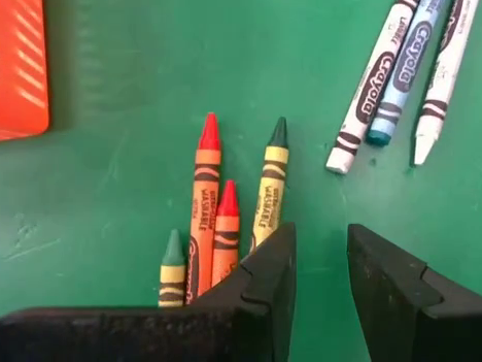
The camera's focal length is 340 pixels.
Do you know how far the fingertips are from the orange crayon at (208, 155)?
50 mm, roughly.
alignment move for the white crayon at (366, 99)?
16 mm right and 41 mm up, then it's aligned.
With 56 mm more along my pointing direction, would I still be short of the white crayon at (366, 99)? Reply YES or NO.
NO
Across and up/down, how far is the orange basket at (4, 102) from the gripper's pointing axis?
In the gripper's frame, pointing the fingers straight at the orange basket at (4, 102) calls for a shift of 101 mm left and 43 mm up.
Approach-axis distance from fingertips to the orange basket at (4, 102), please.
Close to 10 mm.
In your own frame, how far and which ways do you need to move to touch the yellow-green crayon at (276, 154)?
You'd move 16 mm left, 23 mm up and 18 mm forward.
